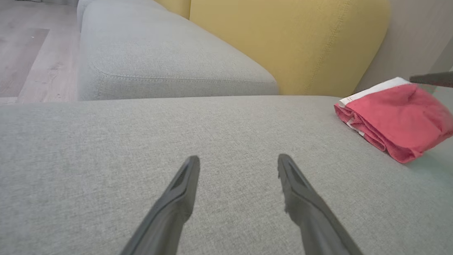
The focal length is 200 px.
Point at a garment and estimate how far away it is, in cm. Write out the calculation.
Pixel: (398, 119)
Opposite edges: (374, 146), (420, 88)
Apparent span = √((420 − 374)² + (146 − 88)²) = 74 px
Physical span ≈ 12.5 cm
Distance = focal length × physical span / apparent span = 200 × 12.5 / 74 = 33.8 cm
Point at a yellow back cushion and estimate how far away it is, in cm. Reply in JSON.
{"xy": [287, 36], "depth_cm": 69.3}
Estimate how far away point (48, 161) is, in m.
0.16
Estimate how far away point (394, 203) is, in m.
0.22
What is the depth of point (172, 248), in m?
0.07
